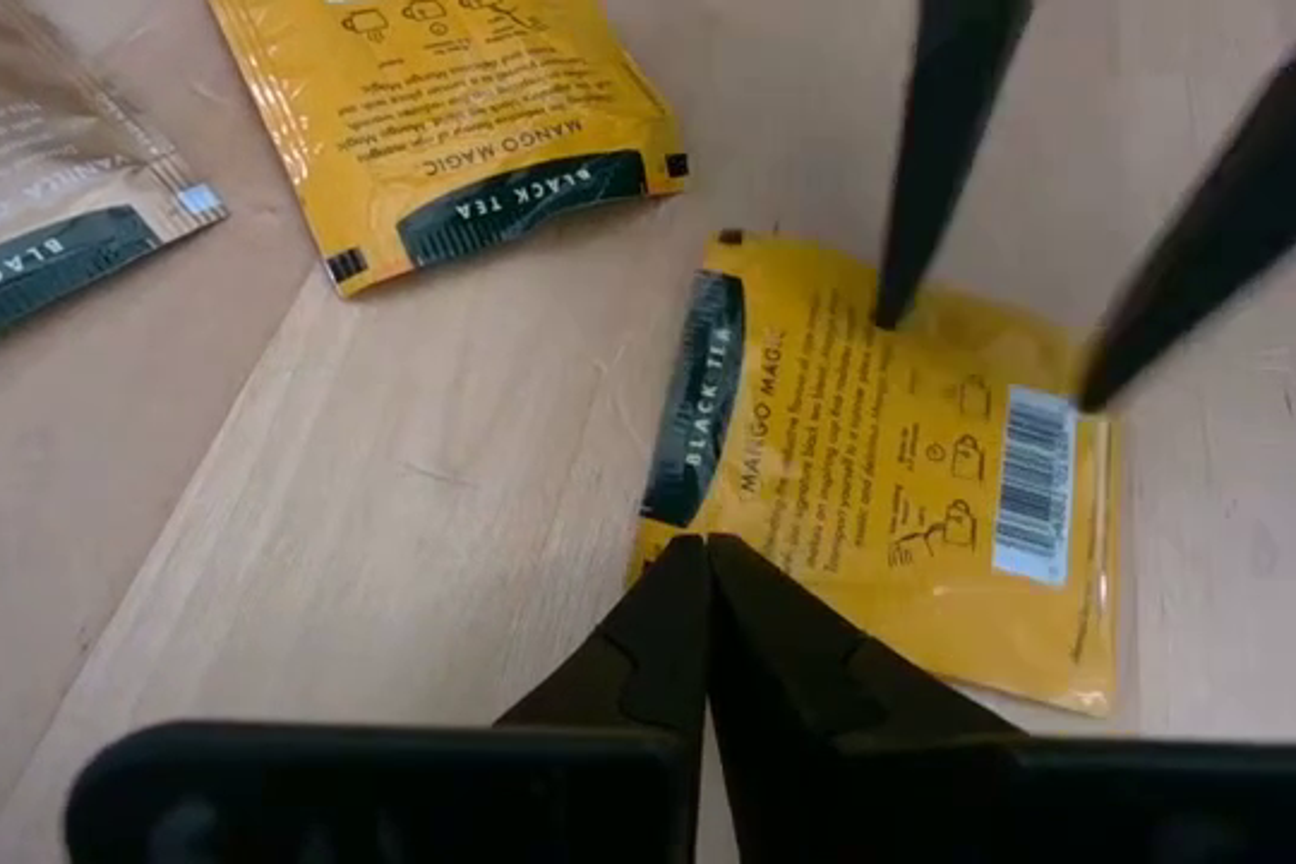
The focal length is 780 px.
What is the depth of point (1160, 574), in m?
0.12
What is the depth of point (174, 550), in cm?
8.4
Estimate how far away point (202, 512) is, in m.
0.09
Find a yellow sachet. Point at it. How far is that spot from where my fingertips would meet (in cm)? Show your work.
Where the fingertips would meet: at (686, 574), depth ≈ 11.0 cm
Yellow sachet: at (891, 454), depth ≈ 11.4 cm
Forward = object depth - fingertip depth = 11.4 - 11.0 = 0.4 cm
Right of the fingertips ≈ 3.1 cm
Down from the fingertips ≈ -1.7 cm
Straight-line distance = sqrt(forward^2 + right^2 + down^2) = sqrt(0.4^2 + 3.1^2 + (-1.7)^2) = 3.6 cm
